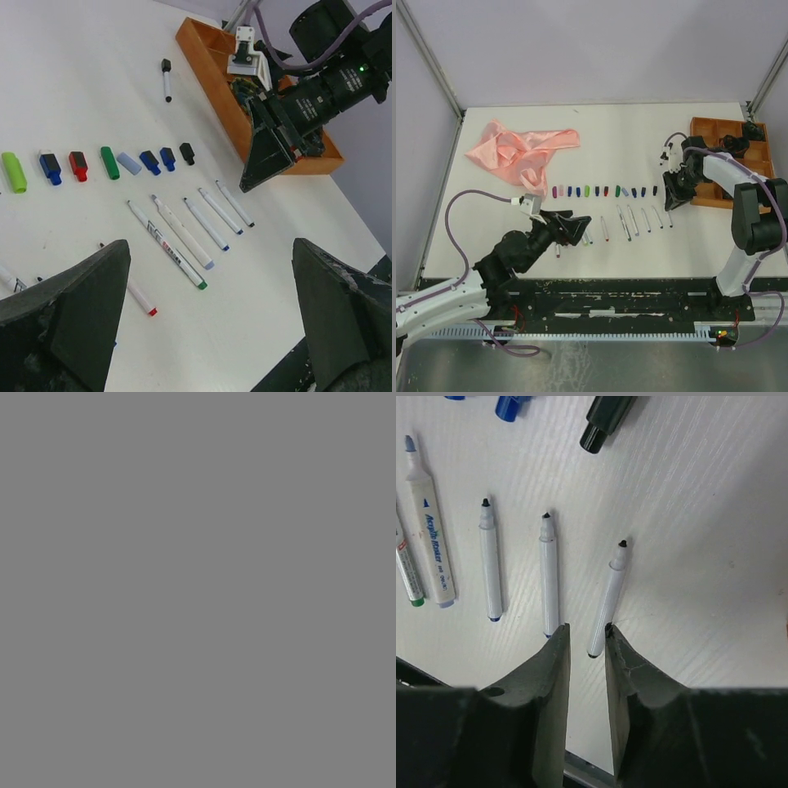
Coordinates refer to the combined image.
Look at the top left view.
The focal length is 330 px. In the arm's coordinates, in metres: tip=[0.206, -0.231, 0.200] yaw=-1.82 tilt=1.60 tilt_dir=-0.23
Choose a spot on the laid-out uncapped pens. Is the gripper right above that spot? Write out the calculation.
Laid-out uncapped pens: pixel (206, 224)
Where the gripper would land: (83, 359)
Offset right in the image ≈ 0.107 m
Offset up in the image ≈ 0.178 m
Image right, in the arm's axes = (cos(yaw), sin(yaw)) = (cos(-1.82), sin(-1.82)) = (-0.247, -0.969)
Image up, in the arm's axes = (-sin(yaw), cos(yaw)) = (0.969, -0.247)
Move = offset right * image right + offset up * image up = 0.107 * (-0.247, -0.969) + 0.178 * (0.969, -0.247) = (0.146, -0.148) m
Target = tip + move = (0.206, -0.231) + (0.146, -0.148) = (0.352, -0.379) m
Length of the move = sqrt(0.146^2 + (-0.148)^2) = 0.208 m
Lined up (within 0.02 m)? 0.208 >= 0.02, so no
